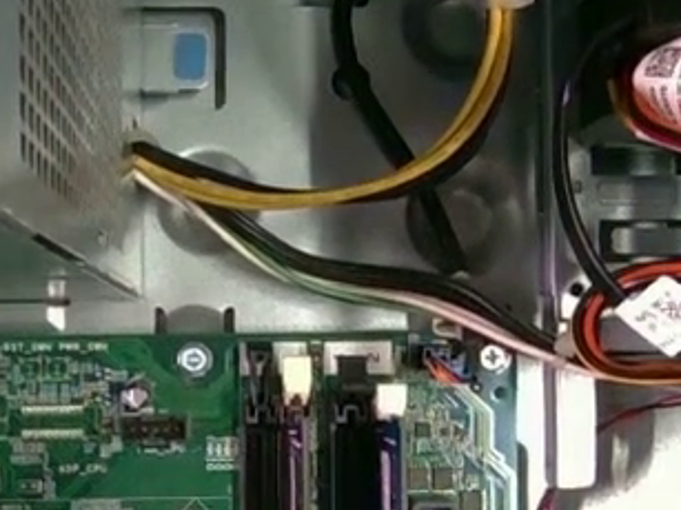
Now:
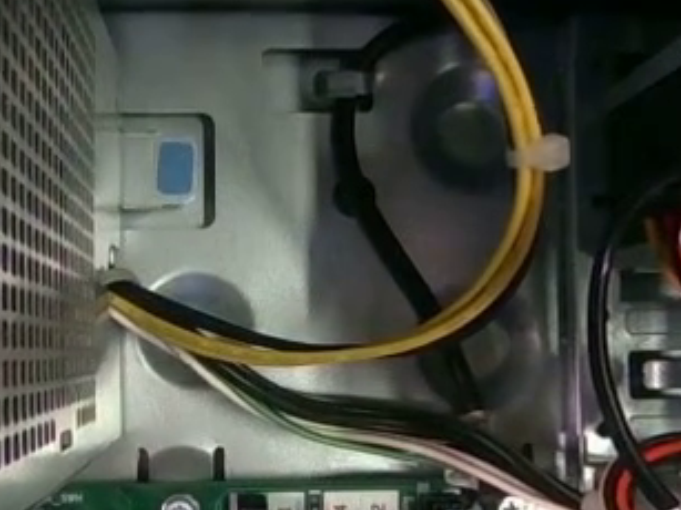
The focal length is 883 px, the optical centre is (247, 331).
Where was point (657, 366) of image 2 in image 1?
[625, 234]
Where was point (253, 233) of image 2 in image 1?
[261, 116]
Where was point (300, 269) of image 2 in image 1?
[302, 148]
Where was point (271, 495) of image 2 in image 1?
[277, 344]
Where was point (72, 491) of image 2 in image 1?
[98, 340]
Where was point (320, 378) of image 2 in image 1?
[323, 244]
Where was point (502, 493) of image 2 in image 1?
[484, 338]
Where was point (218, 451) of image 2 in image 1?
[228, 310]
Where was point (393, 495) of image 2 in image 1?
[387, 345]
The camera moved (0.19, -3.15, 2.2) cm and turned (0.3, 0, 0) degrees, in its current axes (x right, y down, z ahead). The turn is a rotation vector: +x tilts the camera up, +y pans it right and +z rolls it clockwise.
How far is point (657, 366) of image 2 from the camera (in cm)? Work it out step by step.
Same point in image 1: (625, 234)
Lens distortion: small
With the camera's turn undone = (625, 234) rotated by (-0.3, 0, 0) degrees = (625, 239)
Disparity in y = 239 − 366 = -127 px
Pixels from centre = 239 − 331 = -92 px
Depth = (focal length × move down − pixels from centre × move ahead) / disparity = (883 × (-3.15) − (-92) × 2.2) / (-127) = (-2781.45 − (-202.4)) / (-127) = -2579.05 / (-127) = 20.3 cm
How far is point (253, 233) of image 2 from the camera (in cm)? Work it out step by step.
Same point in image 1: (261, 116)
Lens distortion: small
With the camera's turn undone = (261, 116) rotated by (-0.3, 0, 0) degrees = (261, 121)
Disparity in y = 121 − 233 = -112 px
Pixels from centre = 121 − 331 = -210 px
Depth = (focal length × move down − pixels from centre × move ahead) / disparity = (883 × (-3.15) − (-210) × 2.2) / (-112) = (-2781.45 − (-462)) / (-112) = -2319.45 / (-112) = 20.7 cm
